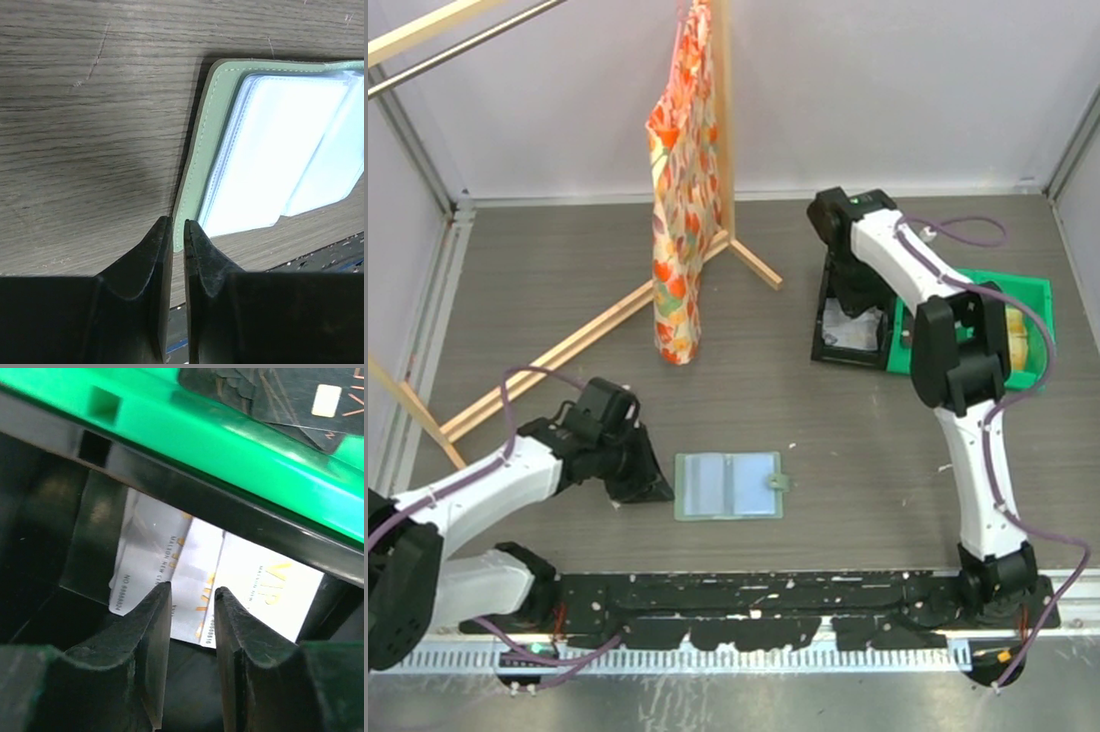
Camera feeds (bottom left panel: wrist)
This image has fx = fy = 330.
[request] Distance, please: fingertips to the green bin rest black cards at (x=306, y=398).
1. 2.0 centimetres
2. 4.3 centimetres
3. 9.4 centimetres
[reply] 3. 9.4 centimetres
